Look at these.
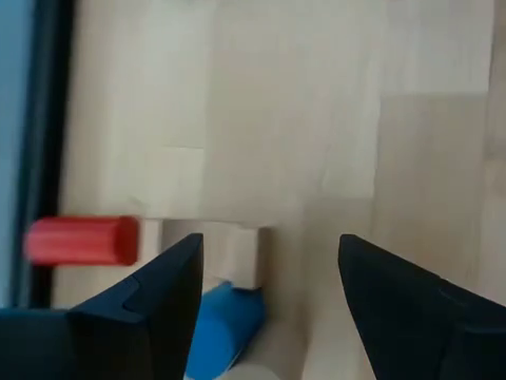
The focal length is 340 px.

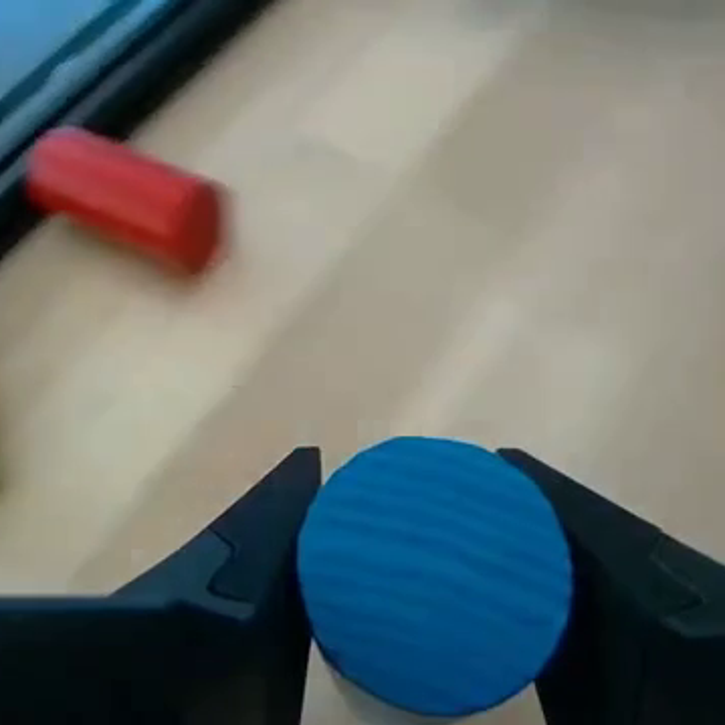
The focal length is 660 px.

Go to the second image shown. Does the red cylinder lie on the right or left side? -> left
